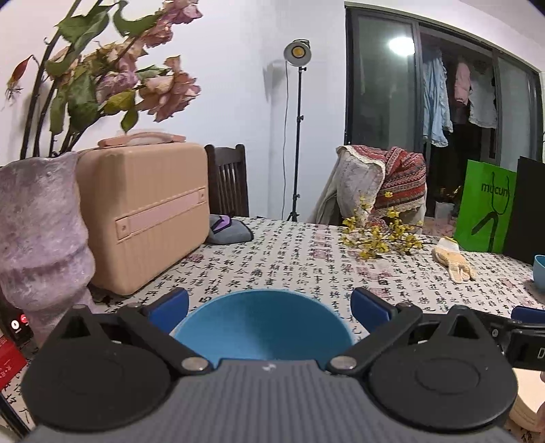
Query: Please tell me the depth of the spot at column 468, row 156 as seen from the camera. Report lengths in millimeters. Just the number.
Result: 2964
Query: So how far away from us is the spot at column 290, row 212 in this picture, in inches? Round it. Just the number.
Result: 79
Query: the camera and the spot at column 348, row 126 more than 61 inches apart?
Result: Yes
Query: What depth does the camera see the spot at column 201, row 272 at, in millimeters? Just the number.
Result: 487
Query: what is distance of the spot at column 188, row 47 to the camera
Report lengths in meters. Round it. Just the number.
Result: 0.68
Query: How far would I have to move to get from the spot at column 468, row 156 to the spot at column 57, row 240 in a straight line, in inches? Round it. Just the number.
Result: 176
